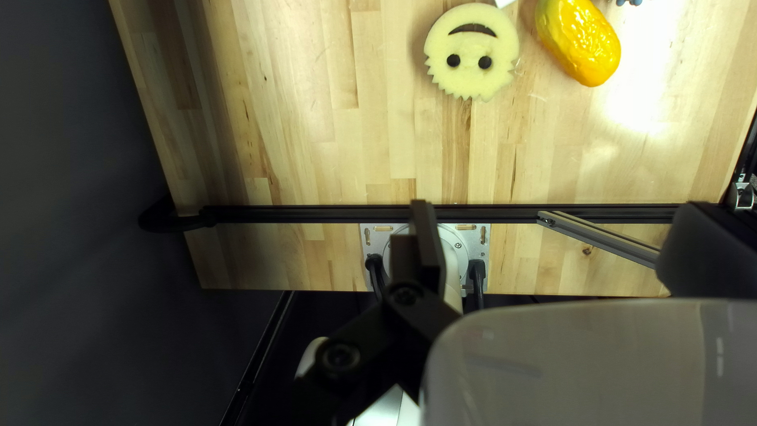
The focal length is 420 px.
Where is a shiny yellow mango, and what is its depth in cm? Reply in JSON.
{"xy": [577, 33], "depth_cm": 42.8}
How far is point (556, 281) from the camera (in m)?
0.629
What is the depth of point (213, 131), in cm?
57.6
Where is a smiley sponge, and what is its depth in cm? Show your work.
Location: (471, 47)
Opposite edges: (426, 40), (513, 60)
Size in the image = √((513 - 426)² + (60 - 40)²) = 89 px
True size ≈ 9.7 cm
Depth = focal length × true size / size in the image = 420 × 9.7 / 89 = 45.8 cm
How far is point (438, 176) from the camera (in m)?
0.570
